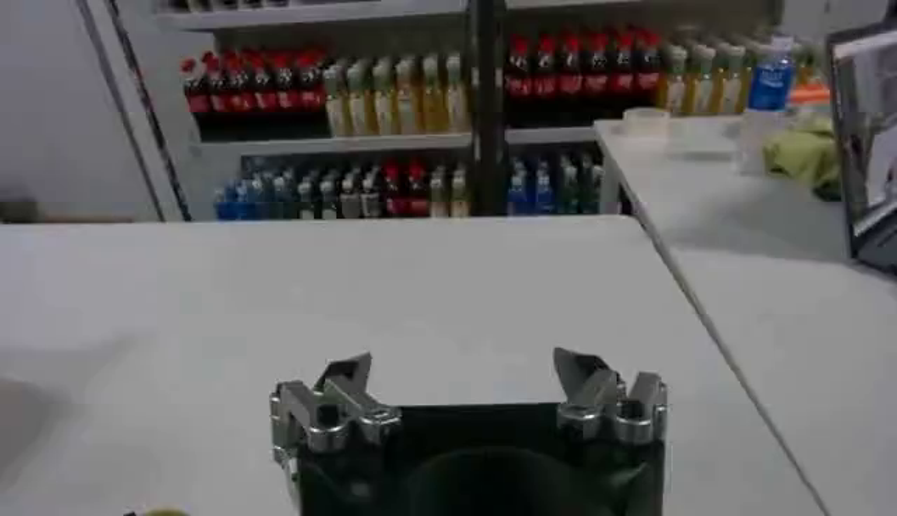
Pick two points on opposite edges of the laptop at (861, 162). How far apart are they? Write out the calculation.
True size: about 26.4 cm
Endpoints: (861, 28), (861, 261)
Size in the image = 261 - 28 = 233 px
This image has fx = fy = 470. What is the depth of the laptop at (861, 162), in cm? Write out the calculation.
Depth = focal length * true size / size in the image = 470 * 26.4 / 233 = 53.3 cm
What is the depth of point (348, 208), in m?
1.494
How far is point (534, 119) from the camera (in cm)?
135.8
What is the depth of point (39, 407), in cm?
39.9
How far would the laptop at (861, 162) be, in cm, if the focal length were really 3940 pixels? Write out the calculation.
Depth = focal length * true size / size in the image = 3940 * 26.4 / 233 = 446.4 cm
